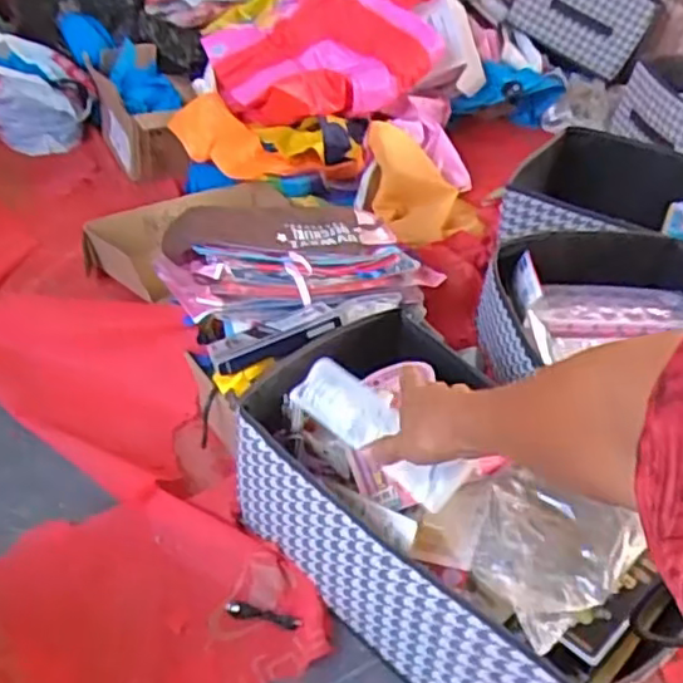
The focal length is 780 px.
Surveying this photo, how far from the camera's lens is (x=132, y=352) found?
3.345 ft

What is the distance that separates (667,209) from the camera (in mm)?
1357

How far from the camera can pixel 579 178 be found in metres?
1.349

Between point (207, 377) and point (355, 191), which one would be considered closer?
point (207, 377)

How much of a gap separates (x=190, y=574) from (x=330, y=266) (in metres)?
0.421

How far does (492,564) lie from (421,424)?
8.31 inches

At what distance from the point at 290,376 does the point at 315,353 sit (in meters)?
0.040

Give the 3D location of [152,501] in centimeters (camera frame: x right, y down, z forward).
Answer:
(-21.7, 18.3, 89.0)

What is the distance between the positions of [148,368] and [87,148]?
0.733 m

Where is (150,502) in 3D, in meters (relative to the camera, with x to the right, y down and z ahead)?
(-0.220, 0.185, 0.891)

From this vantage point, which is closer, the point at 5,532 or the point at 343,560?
the point at 343,560

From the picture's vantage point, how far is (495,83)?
5.566 ft

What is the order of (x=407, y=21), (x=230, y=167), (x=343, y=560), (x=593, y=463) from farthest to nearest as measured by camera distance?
(x=407, y=21), (x=230, y=167), (x=343, y=560), (x=593, y=463)

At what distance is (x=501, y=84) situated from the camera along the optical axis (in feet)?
5.582

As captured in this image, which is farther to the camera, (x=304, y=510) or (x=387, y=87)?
(x=387, y=87)

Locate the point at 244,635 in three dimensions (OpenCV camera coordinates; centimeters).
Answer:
(-10.0, 30.0, 80.0)

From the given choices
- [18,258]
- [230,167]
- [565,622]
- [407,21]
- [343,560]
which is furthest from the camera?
[407,21]

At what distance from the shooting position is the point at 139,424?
1022mm

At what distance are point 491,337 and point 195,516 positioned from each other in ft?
1.433

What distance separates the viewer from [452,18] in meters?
1.660

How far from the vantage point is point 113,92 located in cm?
141.3

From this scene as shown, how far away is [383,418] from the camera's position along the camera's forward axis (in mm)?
657

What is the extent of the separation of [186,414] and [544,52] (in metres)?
1.285
